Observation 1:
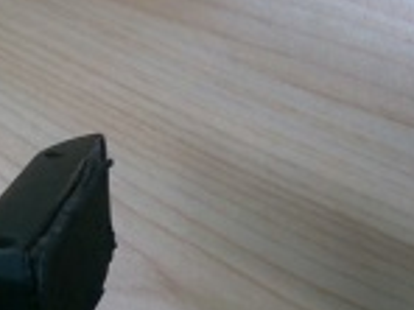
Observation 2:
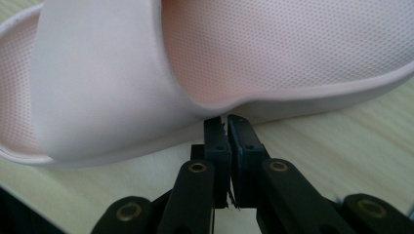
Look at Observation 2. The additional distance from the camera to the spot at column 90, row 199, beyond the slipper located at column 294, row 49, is 0.048 metres.
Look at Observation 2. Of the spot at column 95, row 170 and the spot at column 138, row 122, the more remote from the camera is the spot at column 95, row 170.
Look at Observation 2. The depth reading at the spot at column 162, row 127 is 0.094 metres.
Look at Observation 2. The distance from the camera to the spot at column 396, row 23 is 0.095 metres.
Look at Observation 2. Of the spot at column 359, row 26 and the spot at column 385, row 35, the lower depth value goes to the spot at column 385, row 35.
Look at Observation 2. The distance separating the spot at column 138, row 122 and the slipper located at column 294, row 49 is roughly 0.084 metres.
